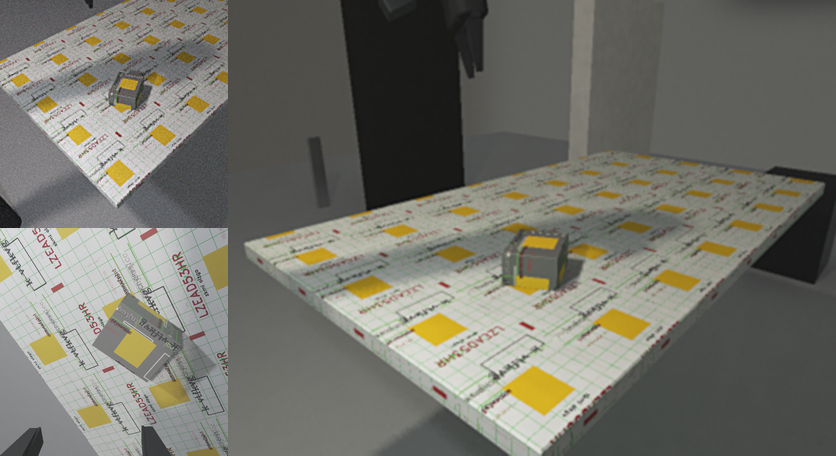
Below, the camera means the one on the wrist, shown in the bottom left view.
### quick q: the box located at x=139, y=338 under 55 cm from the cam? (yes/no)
Yes

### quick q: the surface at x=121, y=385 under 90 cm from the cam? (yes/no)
Yes

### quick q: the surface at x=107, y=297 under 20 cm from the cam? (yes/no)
No

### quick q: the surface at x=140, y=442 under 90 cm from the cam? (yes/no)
Yes

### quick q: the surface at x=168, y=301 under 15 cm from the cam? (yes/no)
No

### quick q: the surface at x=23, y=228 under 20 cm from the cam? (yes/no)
No

